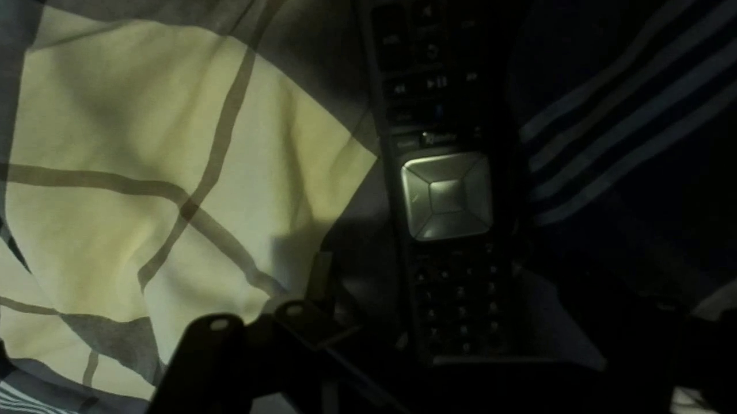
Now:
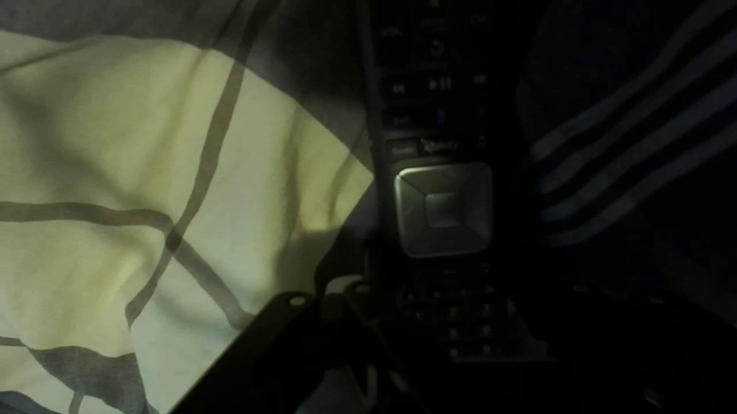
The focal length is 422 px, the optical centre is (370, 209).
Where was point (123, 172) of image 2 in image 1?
[144, 146]
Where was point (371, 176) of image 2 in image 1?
[374, 159]
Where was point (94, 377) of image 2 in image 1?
[109, 341]
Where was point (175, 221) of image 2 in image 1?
[190, 192]
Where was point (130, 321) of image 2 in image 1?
[143, 283]
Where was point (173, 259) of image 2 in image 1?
[188, 226]
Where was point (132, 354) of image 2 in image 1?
[145, 318]
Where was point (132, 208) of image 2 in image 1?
[150, 180]
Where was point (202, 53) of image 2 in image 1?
[220, 39]
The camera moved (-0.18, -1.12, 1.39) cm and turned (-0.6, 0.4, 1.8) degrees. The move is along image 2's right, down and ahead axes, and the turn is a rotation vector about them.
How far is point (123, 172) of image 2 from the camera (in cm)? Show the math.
Same point in image 1: (144, 146)
Lens distortion: small
Without the rotation = (144, 146) rotated by (0.6, -0.4, -1.8) degrees = (138, 148)
Parallax in y = 148 − 172 = -24 px
Pixels from centre = 148 − 209 = -61 px
Depth = (focal length × move down − pixels from centre × move ahead) / parallax = (422 × (-1.12) − (-61) × 1.39) / (-24) = (-472.64 − (-84.79)) / (-24) = -387.85 / (-24) = 16.2 cm
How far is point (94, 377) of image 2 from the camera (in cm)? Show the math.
Same point in image 1: (109, 341)
Lens distortion: small
Without the rotation = (109, 341) rotated by (0.6, -0.4, -1.8) degrees = (110, 345)
Parallax in y = 345 − 377 = -32 px
Pixels from centre = 345 − 209 = 136 px
Depth = (focal length × move down − pixels from centre × move ahead) / parallax = (422 × (-1.12) − 136 × 1.39) / (-32) = (-472.64 − 189.04) / (-32) = -661.68 / (-32) = 20.7 cm
